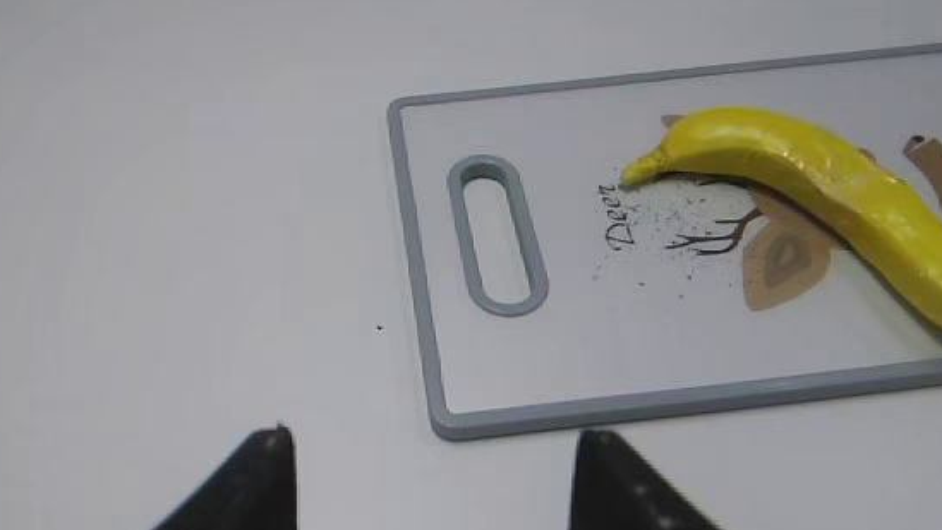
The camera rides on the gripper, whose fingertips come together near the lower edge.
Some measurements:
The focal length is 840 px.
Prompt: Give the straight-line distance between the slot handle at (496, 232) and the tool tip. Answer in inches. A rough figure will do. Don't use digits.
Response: Twelve inches

